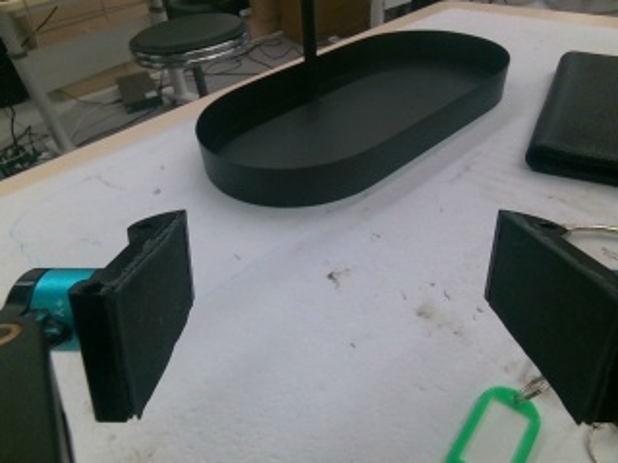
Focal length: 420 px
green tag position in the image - (499, 431)
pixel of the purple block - Not in this picture.
